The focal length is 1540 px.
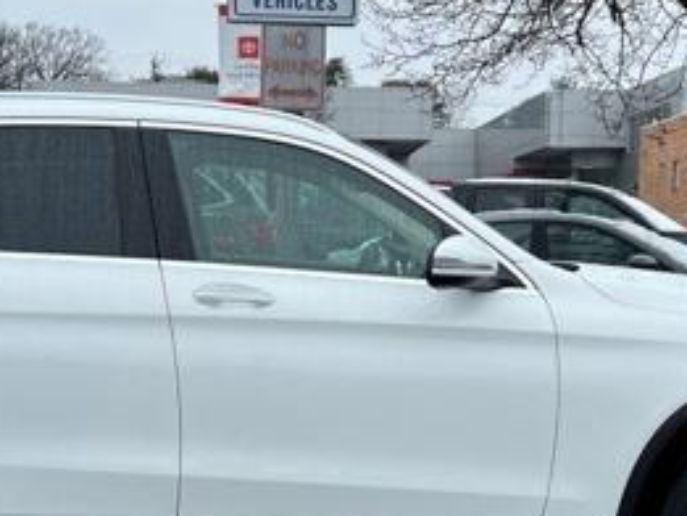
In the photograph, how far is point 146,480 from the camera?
4755 mm

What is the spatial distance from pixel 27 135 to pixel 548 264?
175 cm

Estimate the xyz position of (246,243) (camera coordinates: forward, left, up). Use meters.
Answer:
(4.92, 0.31, 0.05)

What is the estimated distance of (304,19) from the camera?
432 inches

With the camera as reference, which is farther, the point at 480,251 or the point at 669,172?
the point at 669,172

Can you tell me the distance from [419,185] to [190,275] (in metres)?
0.81

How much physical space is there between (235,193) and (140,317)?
1.74ft

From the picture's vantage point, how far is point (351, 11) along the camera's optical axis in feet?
35.8

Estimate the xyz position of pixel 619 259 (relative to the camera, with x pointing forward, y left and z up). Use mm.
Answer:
(14121, -2495, -22)

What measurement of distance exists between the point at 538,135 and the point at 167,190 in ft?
237

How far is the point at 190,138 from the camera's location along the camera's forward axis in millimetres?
5034

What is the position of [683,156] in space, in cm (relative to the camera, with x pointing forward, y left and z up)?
(6505, -1400, 413)

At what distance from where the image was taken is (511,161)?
76760 mm

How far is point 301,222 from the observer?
4941 mm

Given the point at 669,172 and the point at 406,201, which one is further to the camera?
the point at 669,172

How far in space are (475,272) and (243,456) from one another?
3.02ft

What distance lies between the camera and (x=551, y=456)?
4862 millimetres

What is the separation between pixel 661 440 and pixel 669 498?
21cm

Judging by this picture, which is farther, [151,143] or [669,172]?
[669,172]

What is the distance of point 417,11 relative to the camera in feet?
41.9

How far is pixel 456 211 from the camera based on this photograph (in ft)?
16.6
